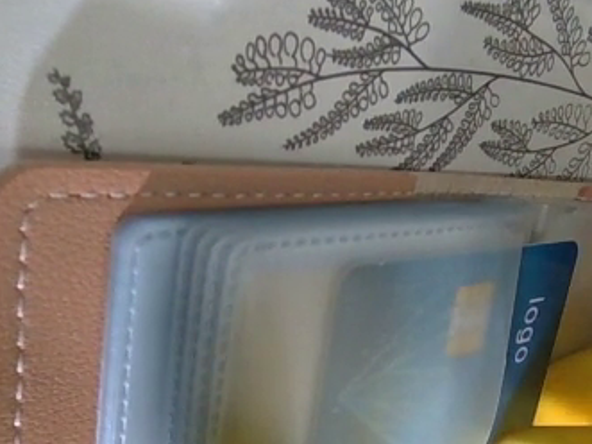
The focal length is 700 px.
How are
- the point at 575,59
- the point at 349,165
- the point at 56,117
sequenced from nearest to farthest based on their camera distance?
the point at 56,117, the point at 349,165, the point at 575,59

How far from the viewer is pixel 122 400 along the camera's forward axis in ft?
0.249

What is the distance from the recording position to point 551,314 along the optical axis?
122mm

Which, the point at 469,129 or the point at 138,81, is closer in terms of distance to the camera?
the point at 138,81

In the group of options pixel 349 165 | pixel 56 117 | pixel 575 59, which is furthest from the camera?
pixel 575 59

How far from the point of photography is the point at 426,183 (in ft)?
0.348

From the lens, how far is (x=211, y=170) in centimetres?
7.9

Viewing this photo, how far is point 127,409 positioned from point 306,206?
0.032 meters

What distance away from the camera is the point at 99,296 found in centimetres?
7.3

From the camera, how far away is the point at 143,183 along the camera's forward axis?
0.243 ft

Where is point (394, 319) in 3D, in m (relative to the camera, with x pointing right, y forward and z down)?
(0.013, 0.094, 0.013)

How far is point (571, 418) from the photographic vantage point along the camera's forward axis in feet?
0.422

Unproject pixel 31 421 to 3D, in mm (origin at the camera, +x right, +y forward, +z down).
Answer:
(-28, 72, 21)

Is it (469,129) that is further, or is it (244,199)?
(469,129)

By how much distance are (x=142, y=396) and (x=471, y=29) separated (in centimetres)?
6.9

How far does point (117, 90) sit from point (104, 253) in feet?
0.055

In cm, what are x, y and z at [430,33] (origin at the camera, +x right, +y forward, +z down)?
(1.8, 9.8, -2.6)

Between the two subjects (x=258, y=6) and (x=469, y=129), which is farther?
(x=469, y=129)

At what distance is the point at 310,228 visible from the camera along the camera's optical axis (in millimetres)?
82

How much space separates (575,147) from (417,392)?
0.058 m

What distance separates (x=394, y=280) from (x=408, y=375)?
0.052 ft

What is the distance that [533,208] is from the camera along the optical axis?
0.376 feet

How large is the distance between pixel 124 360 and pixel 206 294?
0.012 m
